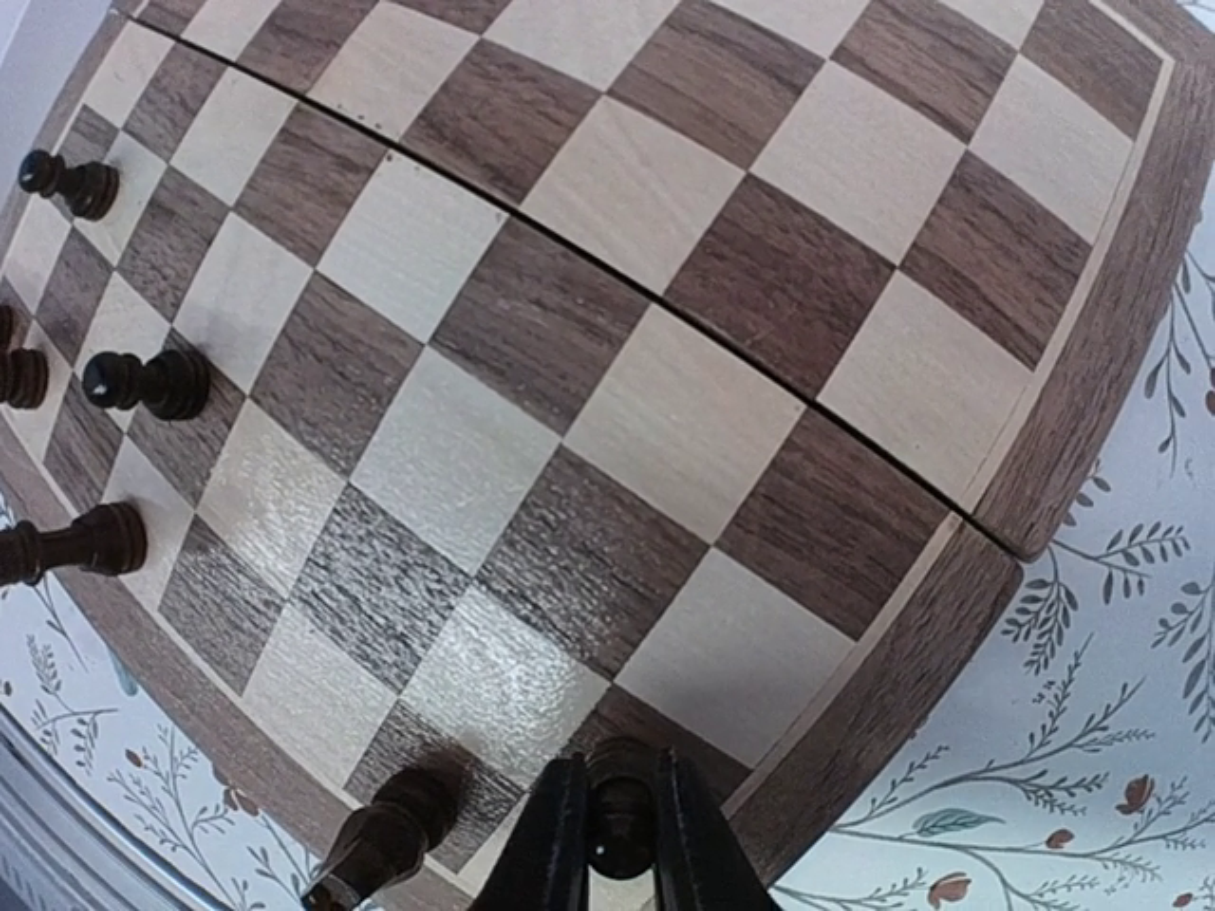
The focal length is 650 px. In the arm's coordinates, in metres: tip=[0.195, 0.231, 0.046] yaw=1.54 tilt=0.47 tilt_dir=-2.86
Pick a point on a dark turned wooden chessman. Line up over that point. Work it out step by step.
Dark turned wooden chessman: pixel (171, 384)
Spot straight below the gripper: (630, 744)
Error right in the picture: about -0.091 m
Error up in the picture: about 0.068 m
Picture right, in the arm's axes = (cos(yaw), sin(yaw)) = (cos(1.54), sin(1.54)) = (0.031, 1.000)
Picture up, in the arm's axes = (-sin(yaw), cos(yaw)) = (-1.000, 0.031)
Move = error right * picture right + error up * picture up = -0.091 * (0.031, 1.000) + 0.068 * (-1.000, 0.031) = (-0.071, -0.089) m
Target = tip + move = (0.195, 0.231) + (-0.071, -0.089) = (0.124, 0.142) m
Length of the move = sqrt((-0.071)^2 + (-0.089)^2) = 0.114 m
Already lined up (within 0.02 m)? 0.114 >= 0.02, so no
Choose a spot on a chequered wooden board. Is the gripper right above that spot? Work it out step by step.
Chequered wooden board: pixel (486, 492)
Spot straight below the gripper: (630, 744)
Error right in the picture: about -0.023 m
Error up in the picture: about 0.046 m
Picture right, in the arm's axes = (cos(yaw), sin(yaw)) = (cos(1.54), sin(1.54)) = (0.031, 1.000)
Picture up, in the arm's axes = (-sin(yaw), cos(yaw)) = (-1.000, 0.031)
Move = error right * picture right + error up * picture up = -0.023 * (0.031, 1.000) + 0.046 * (-1.000, 0.031) = (-0.047, -0.022) m
Target = tip + move = (0.195, 0.231) + (-0.047, -0.022) = (0.148, 0.209) m
Length of the move = sqrt((-0.047)^2 + (-0.022)^2) = 0.052 m
Lined up (within 0.02 m)? 0.052 >= 0.02, so no
